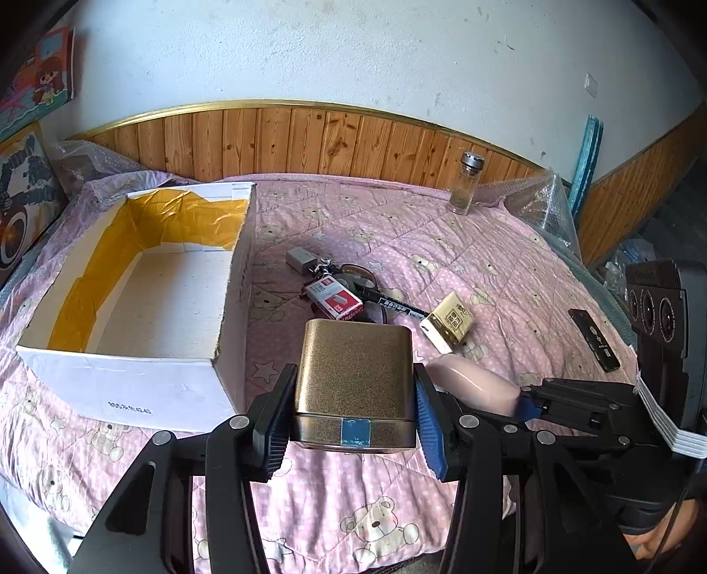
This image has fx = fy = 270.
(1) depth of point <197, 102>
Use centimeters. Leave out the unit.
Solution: 48.7
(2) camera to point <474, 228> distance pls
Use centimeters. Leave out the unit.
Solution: 67.4
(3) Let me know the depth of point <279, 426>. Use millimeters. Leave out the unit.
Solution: 81
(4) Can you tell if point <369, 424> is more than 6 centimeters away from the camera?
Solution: yes
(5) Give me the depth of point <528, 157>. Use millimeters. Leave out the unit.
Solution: 753
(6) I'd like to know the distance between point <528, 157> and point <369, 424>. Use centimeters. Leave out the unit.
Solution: 108.8
